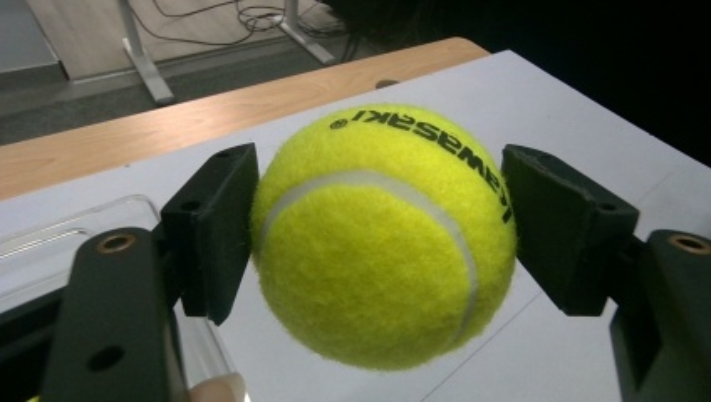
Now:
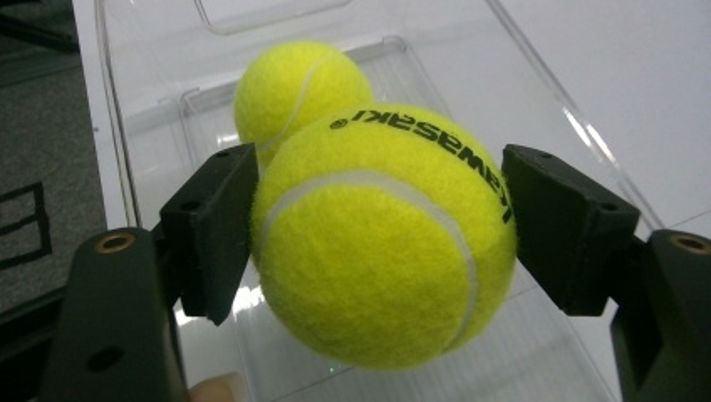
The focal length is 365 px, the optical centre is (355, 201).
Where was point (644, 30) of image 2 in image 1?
hidden
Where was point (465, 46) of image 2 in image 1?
hidden
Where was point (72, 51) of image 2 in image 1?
out of view
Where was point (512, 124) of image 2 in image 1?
[271, 337]
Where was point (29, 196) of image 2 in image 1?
out of view
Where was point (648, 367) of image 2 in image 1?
on the gripper
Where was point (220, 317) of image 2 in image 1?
on the gripper
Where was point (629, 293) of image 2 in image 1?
on the gripper
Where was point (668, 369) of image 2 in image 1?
on the gripper
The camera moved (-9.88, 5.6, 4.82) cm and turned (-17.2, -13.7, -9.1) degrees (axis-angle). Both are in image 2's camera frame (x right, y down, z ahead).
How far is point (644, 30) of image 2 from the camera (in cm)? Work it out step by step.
Same point in image 1: hidden, so can't triangulate
Depth by eye ≈ 25.7 cm
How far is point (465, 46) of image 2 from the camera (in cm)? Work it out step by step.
Same point in image 1: hidden, so can't triangulate
Depth by eye ≈ 24.7 cm
